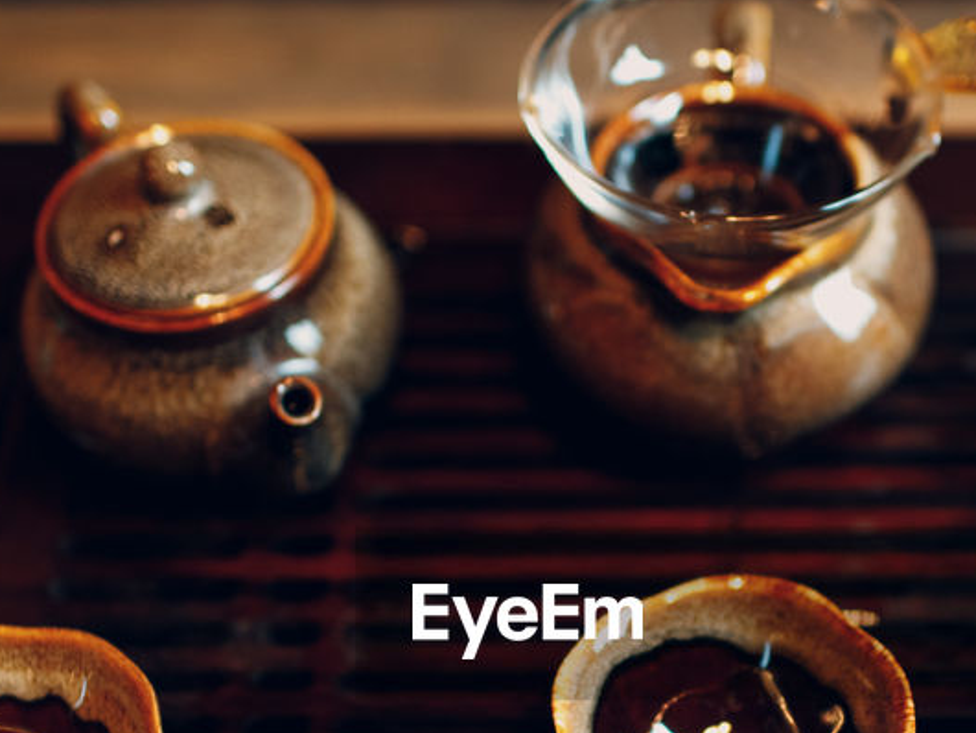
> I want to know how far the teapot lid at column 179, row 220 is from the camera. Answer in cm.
Roughly 41.7 cm.
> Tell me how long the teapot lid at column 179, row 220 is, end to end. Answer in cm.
It comes to about 5.9 cm.
